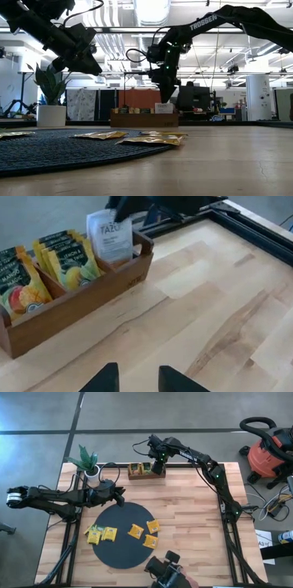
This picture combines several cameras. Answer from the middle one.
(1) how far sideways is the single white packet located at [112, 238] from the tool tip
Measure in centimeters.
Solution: left by 2.0 centimeters
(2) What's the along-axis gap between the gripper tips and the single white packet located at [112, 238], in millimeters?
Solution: 273 millimeters
